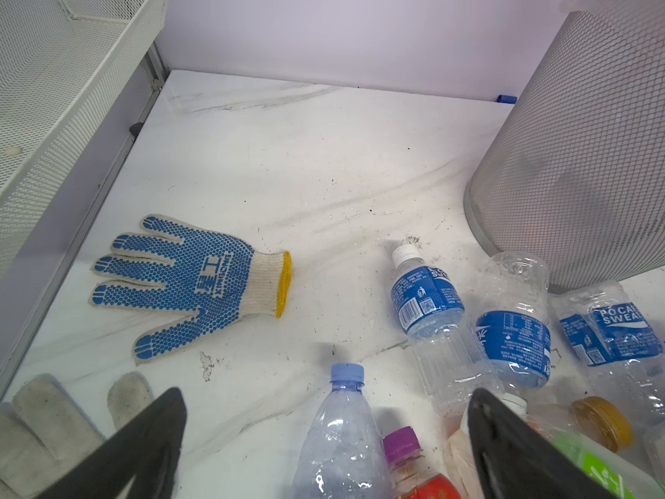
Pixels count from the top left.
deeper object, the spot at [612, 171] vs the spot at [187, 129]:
the spot at [187, 129]
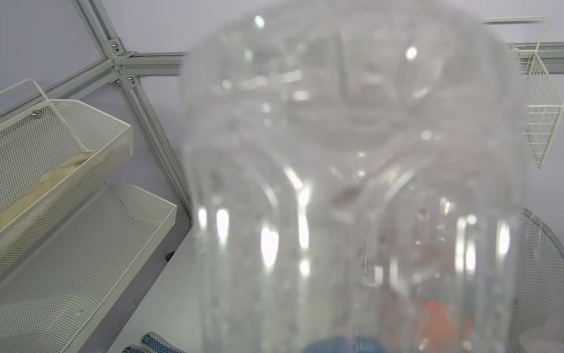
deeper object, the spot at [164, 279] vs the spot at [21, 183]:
the spot at [164, 279]
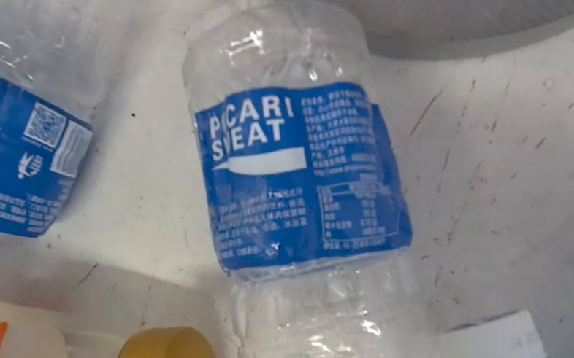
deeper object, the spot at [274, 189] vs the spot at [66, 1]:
the spot at [66, 1]
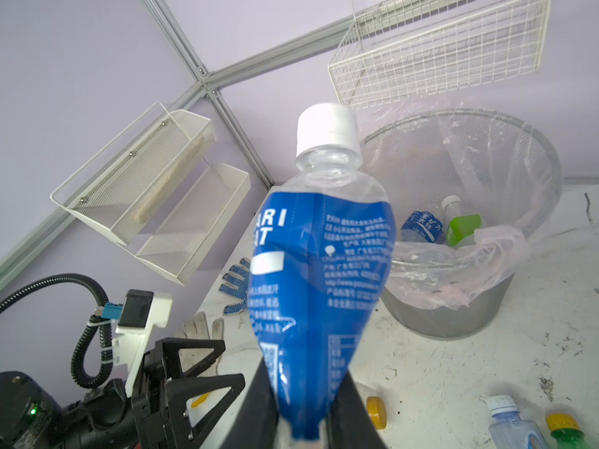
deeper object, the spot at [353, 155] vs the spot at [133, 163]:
the spot at [133, 163]
